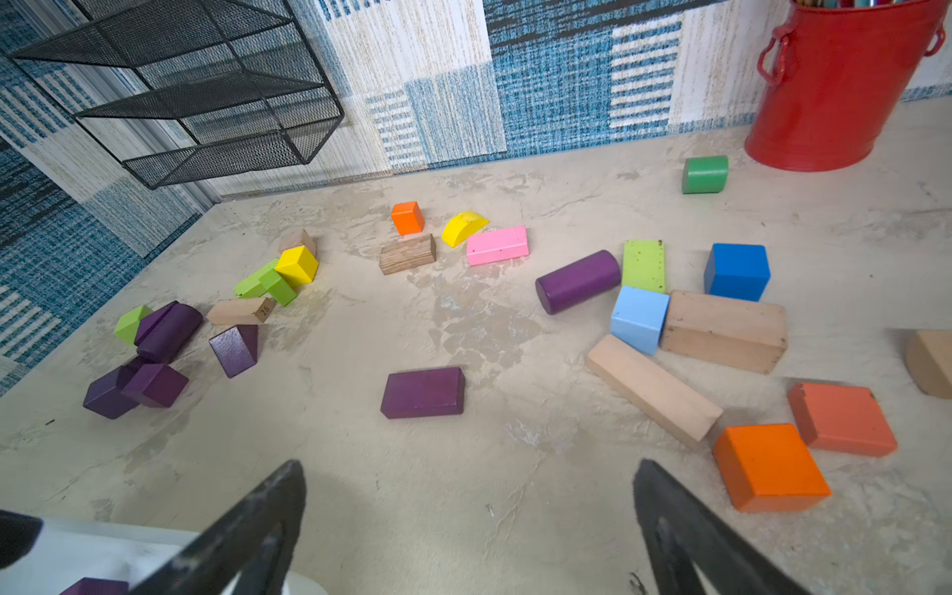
My fingers vs the oblong brick: how far apart, left to right (millimeters)?
36 left
How far in front of the tool tip does the oblong brick sit along the gripper's pointing direction, ignoring sideways offset (millimeters)? Number only.
126
